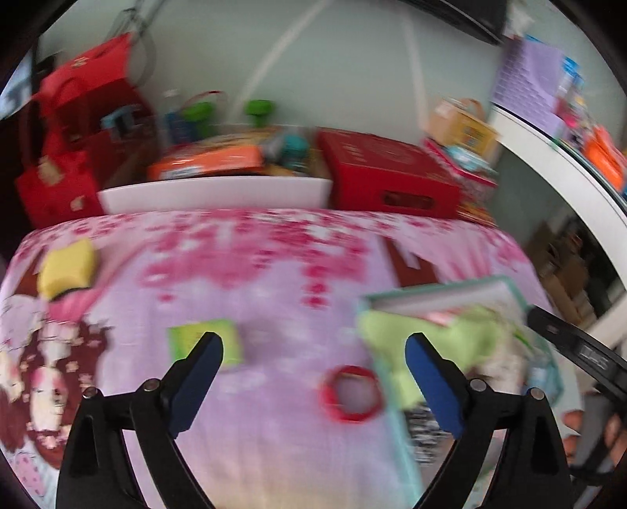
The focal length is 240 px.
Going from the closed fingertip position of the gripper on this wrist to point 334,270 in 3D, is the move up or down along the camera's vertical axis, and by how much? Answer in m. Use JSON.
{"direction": "up", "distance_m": 0.034}

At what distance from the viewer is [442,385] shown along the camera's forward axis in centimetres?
7.2

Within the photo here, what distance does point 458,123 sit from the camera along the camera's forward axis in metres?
0.484

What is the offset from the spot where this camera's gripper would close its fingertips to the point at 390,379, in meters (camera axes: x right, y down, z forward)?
(0.069, 0.063, 0.058)

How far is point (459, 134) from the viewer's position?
51.6cm

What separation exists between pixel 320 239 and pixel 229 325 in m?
0.175

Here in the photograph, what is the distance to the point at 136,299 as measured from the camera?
217 mm

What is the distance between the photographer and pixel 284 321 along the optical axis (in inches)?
9.46

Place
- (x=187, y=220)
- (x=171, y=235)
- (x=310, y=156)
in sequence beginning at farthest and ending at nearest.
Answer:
(x=310, y=156), (x=187, y=220), (x=171, y=235)

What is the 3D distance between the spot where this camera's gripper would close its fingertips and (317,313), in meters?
0.123

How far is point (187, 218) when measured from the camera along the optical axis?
0.316 metres

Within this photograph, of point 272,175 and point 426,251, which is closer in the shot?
point 426,251

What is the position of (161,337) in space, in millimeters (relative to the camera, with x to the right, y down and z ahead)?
(-151, 68, 200)

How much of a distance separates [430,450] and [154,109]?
82.0 cm

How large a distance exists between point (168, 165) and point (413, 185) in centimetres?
48.9

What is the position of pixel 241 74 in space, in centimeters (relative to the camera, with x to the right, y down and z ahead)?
(-17.4, -47.4, 42.5)

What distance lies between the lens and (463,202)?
22.77 inches

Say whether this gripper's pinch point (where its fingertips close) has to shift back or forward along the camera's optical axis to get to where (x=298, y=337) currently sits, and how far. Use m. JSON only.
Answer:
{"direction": "forward", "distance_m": 0.101}

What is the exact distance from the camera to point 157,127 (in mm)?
460

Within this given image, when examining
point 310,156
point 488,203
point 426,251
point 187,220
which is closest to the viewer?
point 187,220

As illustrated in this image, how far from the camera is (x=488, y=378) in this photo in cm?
16.4

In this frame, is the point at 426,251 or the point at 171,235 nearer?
the point at 171,235

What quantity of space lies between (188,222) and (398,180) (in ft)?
1.301

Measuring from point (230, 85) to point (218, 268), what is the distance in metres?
0.494

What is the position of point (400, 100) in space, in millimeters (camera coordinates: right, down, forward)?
(250, -482, 527)

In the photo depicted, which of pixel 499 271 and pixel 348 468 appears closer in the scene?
pixel 348 468

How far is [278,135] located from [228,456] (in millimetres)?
490
